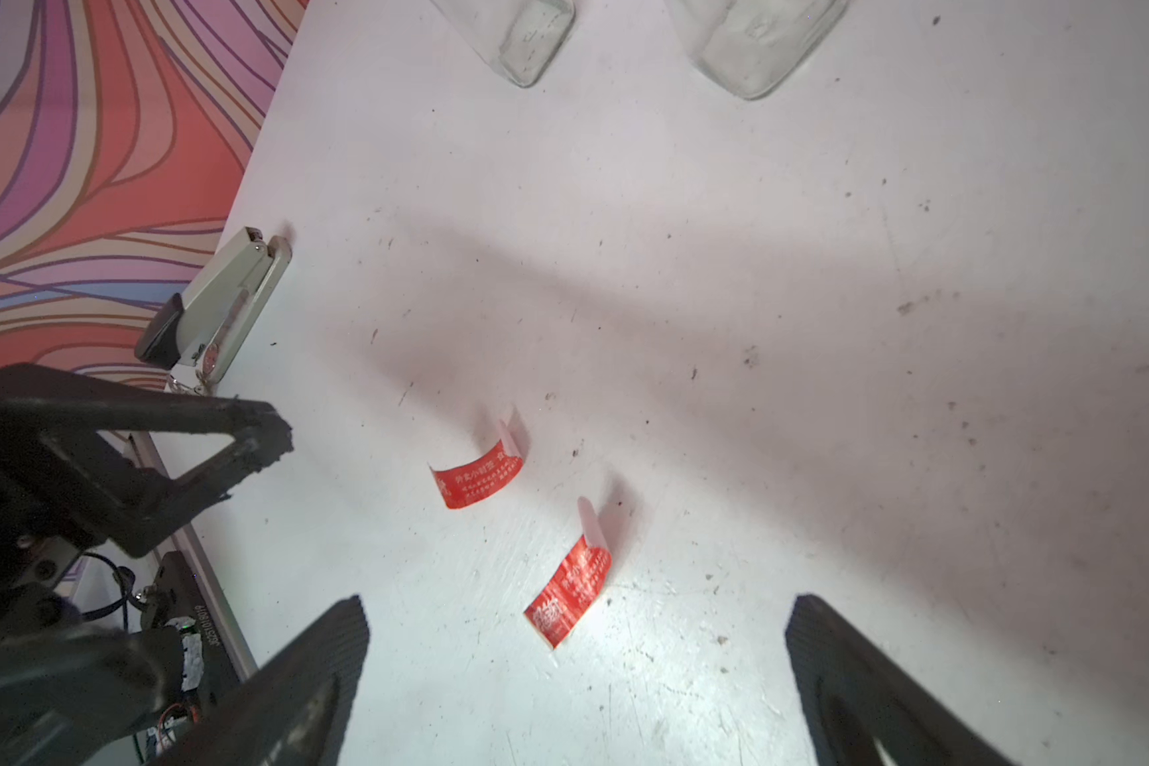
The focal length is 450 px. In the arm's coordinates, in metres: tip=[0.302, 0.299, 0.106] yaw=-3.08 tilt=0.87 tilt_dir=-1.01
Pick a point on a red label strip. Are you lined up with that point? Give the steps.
Red label strip: pixel (467, 483)
Spot straight below the gripper: (704, 567)
Gap right in the image: about -0.116 m
Gap up in the image: about 0.031 m
Image right, in the arm's axes = (cos(yaw), sin(yaw)) = (cos(-3.08), sin(-3.08)) = (-0.998, -0.062)
Image up, in the arm's axes = (-sin(yaw), cos(yaw)) = (0.062, -0.998)
Move = gap right * image right + gap up * image up = -0.116 * (-0.998, -0.062) + 0.031 * (0.062, -0.998) = (0.118, -0.024) m
Goal = tip + move = (0.302, 0.299) + (0.118, -0.024) = (0.420, 0.275) m
Distance to move = sqrt(0.118^2 + (-0.024)^2) = 0.120 m
Lined up (within 0.02 m)? 0.120 >= 0.02, so no
